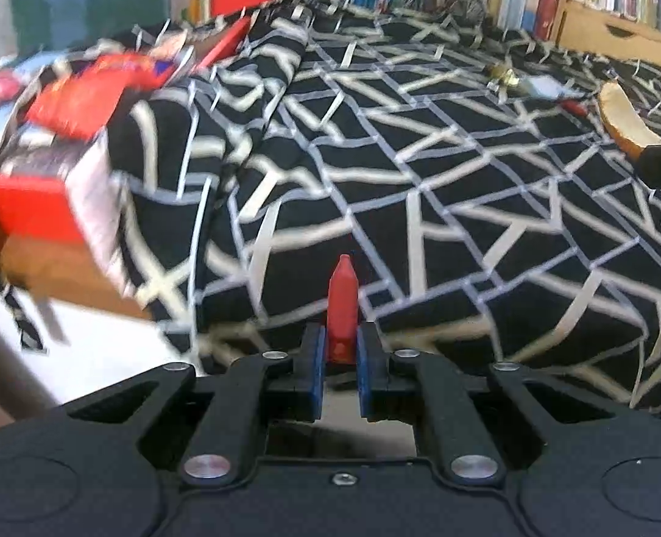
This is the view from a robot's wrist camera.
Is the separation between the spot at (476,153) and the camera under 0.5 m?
yes

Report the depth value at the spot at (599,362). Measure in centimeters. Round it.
27 cm or so.

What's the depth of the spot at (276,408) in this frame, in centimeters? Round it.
Approximately 10 cm.

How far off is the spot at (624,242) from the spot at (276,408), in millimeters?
Looks like 330 mm.

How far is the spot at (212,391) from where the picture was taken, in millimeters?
The camera is 91 mm from the spot at (212,391).

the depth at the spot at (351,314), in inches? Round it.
It's about 6 in away.

